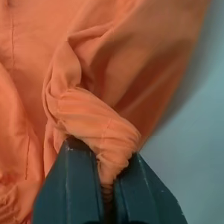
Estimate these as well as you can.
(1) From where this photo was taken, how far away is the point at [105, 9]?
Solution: 12.7 cm
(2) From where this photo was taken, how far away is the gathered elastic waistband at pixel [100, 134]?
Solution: 7.2 cm
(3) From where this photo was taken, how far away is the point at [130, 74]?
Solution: 12.1 cm
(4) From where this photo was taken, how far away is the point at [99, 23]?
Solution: 12.2 cm
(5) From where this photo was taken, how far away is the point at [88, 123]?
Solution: 7.5 cm
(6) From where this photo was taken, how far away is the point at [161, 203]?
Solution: 6.7 cm
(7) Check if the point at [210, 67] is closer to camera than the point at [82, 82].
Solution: No
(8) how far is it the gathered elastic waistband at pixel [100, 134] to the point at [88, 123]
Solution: 0.5 cm
